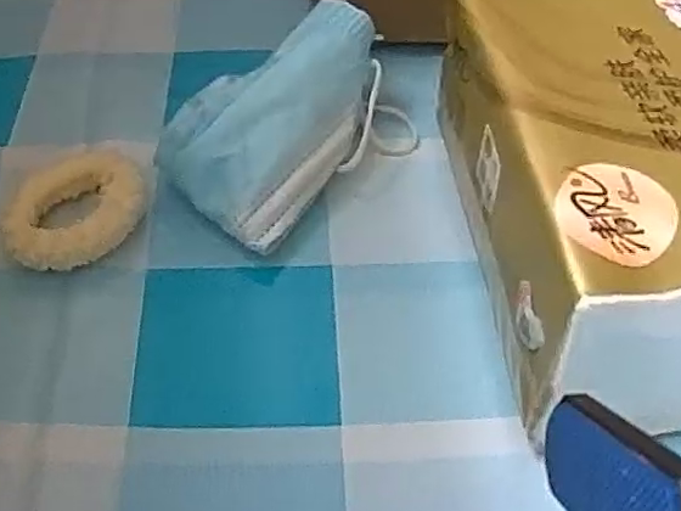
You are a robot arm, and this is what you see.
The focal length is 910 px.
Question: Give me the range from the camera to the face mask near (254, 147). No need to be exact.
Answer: 27 centimeters.

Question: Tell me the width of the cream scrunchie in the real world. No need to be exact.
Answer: 5 centimeters.

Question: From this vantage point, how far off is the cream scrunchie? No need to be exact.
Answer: 28 centimeters.

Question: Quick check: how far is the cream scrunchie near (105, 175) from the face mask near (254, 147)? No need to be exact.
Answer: 5 centimeters.

